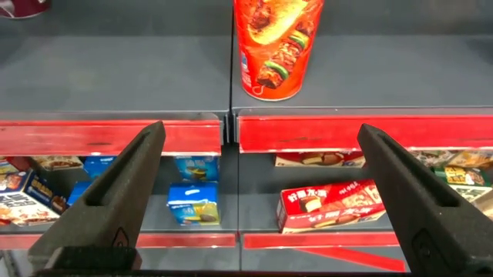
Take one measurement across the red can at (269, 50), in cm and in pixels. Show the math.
Real size ≈ 6.5 cm
Opposite edges: (239, 50), (310, 50)
Size in pixels = 310 - 239 = 71 px
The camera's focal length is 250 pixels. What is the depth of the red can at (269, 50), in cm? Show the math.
Distance from the camera = focal length * real size / size in pixels = 250 * 6.5 / 71 = 22.9 cm
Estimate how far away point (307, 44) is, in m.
0.220
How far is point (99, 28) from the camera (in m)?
0.363
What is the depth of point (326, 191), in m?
0.501
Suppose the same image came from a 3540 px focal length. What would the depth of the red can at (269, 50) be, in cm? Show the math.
Distance from the camera = focal length * real size / size in pixels = 3540 * 6.5 / 71 = 324.1 cm
